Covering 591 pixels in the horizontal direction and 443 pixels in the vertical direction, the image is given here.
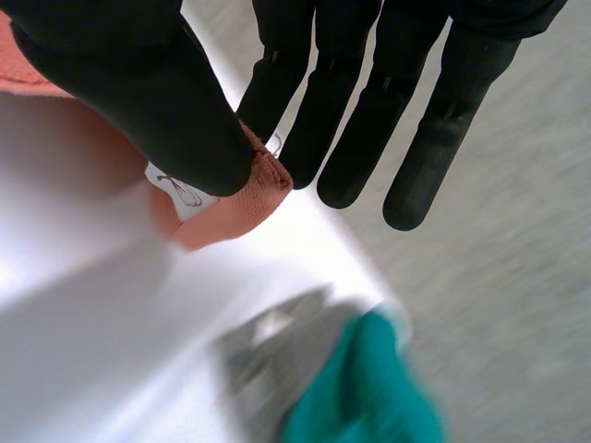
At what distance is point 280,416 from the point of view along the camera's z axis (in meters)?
0.272

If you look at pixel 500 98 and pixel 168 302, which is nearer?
pixel 168 302

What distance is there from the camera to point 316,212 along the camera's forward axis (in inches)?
24.41

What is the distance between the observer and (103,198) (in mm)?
305

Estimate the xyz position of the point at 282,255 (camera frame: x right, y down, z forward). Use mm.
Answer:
(-13, 47, 465)

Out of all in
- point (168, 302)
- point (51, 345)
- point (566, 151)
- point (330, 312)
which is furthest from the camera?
point (566, 151)

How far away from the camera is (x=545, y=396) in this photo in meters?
0.630

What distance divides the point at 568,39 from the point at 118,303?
2.017 ft

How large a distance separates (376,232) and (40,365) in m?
0.539

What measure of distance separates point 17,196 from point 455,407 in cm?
78.0

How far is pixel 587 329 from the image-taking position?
1.882ft

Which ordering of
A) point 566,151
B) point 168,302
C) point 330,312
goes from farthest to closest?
1. point 566,151
2. point 330,312
3. point 168,302

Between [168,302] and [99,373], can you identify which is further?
[168,302]

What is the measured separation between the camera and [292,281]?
450 millimetres

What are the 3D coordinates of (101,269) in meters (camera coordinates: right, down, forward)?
(-0.143, 0.038, 0.270)

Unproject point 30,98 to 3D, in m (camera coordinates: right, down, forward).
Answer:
(-0.219, -0.101, 0.301)

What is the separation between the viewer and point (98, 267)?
0.269 metres

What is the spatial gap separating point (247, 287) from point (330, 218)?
303 millimetres

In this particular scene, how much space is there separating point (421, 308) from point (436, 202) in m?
0.203

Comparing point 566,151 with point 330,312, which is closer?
point 330,312

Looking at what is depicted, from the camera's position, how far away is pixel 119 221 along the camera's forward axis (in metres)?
0.304

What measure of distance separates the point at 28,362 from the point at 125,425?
0.229ft

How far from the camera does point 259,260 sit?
1.382 feet
